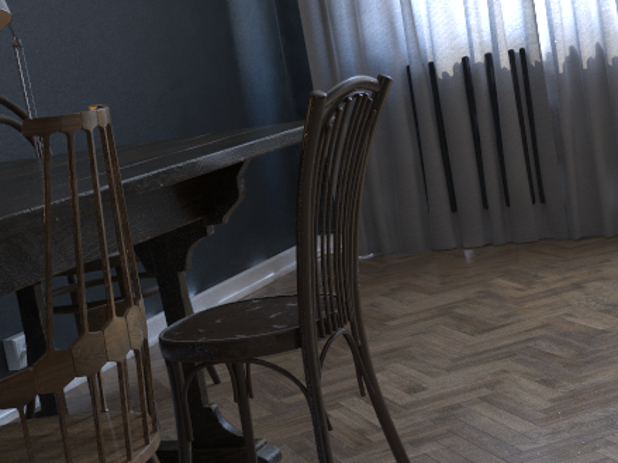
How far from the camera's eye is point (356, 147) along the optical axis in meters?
2.27

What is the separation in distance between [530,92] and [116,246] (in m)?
2.67

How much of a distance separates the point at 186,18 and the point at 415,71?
0.91 meters

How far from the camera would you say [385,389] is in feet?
10.4

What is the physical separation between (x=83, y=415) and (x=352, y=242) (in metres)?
0.63

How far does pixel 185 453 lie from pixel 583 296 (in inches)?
71.1

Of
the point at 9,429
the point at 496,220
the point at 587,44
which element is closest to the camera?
the point at 9,429

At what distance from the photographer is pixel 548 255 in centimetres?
449

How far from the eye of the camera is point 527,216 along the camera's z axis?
4.77 m

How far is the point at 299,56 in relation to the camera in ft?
17.2

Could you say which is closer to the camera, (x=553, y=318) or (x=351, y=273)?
(x=351, y=273)

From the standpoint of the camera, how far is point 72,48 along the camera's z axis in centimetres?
398

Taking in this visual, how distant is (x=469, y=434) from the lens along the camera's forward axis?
2.71m

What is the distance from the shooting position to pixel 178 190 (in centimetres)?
258

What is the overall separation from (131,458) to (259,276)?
10.4 feet

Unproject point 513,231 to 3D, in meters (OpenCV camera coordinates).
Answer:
(0.80, 0.00, 4.83)

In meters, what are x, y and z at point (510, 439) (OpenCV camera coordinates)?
(0.43, 0.44, 2.62)

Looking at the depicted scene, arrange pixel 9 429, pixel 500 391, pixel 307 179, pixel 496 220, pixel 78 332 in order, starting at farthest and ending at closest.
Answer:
pixel 496 220
pixel 78 332
pixel 500 391
pixel 307 179
pixel 9 429

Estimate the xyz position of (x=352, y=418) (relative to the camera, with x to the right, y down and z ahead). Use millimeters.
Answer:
(105, 447, 2967)

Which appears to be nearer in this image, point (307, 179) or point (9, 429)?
point (9, 429)

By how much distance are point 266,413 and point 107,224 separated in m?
0.96

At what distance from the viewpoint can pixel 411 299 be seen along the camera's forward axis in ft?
13.7

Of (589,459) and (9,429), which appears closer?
(9,429)
